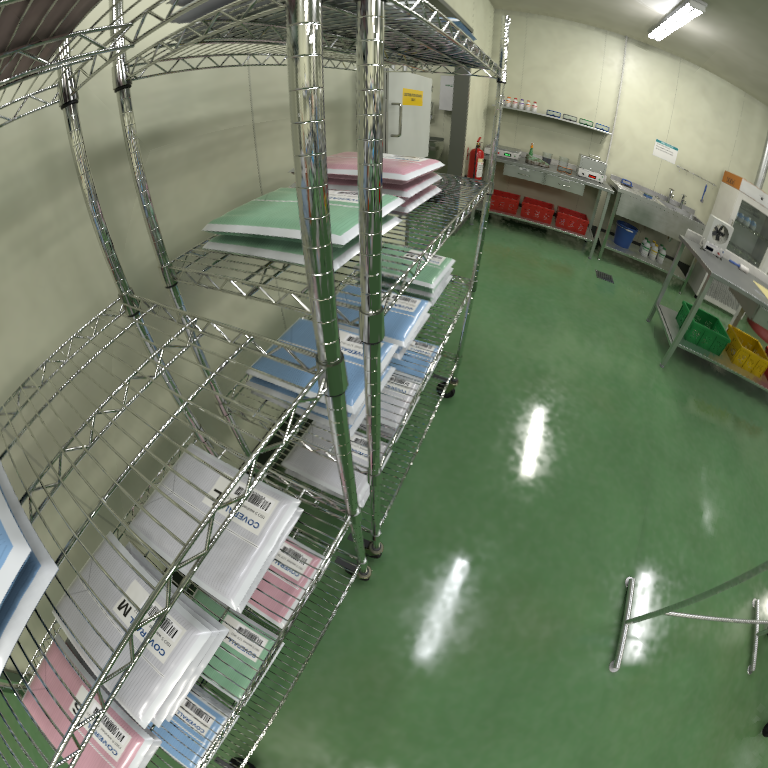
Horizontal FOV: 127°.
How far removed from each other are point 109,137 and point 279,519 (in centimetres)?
82.1

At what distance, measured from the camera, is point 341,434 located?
443mm

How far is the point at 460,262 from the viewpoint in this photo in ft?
9.50

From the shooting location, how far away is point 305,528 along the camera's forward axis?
129.5 cm

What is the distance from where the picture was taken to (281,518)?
1.869 ft

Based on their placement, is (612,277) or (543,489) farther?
(612,277)

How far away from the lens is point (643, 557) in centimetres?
112.3

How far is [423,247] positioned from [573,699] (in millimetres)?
3411

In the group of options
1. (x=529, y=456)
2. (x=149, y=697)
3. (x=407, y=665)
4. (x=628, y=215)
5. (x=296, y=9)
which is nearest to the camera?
(x=296, y=9)

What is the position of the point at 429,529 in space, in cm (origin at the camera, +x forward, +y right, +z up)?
(130.2, 18.3, -58.6)

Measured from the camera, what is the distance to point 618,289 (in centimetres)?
277.9

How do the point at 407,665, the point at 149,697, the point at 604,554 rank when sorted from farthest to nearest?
the point at 604,554, the point at 407,665, the point at 149,697

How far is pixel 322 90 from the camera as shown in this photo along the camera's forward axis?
0.18 metres

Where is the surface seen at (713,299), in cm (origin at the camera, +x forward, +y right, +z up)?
(275.1, 399.4, 102.4)

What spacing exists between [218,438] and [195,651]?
2.568 feet

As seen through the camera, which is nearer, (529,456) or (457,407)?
(529,456)

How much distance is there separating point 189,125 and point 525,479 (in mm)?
1755

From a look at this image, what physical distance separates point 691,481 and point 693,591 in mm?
656

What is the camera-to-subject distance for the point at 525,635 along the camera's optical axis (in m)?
0.97

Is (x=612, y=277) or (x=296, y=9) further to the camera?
(x=612, y=277)

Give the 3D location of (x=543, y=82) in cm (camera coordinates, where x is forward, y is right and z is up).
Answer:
(254.5, 179.4, 339.1)

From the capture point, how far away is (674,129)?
6.977 ft

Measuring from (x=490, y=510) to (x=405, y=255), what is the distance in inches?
42.46
